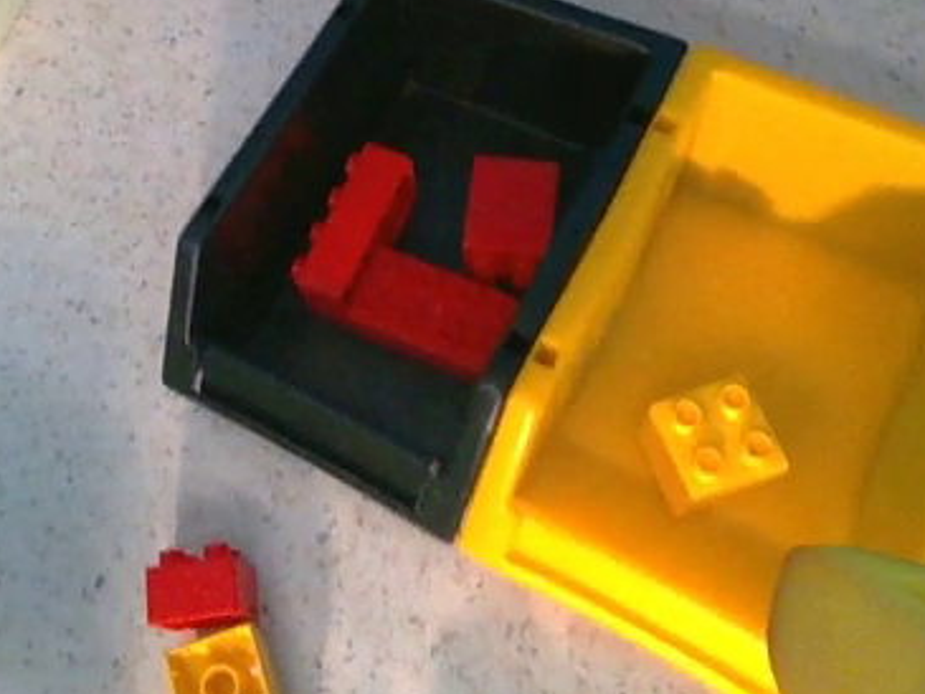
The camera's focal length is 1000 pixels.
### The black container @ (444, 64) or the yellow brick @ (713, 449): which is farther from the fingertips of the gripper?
The black container.

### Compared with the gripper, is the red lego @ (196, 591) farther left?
Yes.

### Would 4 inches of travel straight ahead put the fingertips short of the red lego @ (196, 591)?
Yes.

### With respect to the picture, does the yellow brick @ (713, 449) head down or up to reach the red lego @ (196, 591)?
Down.

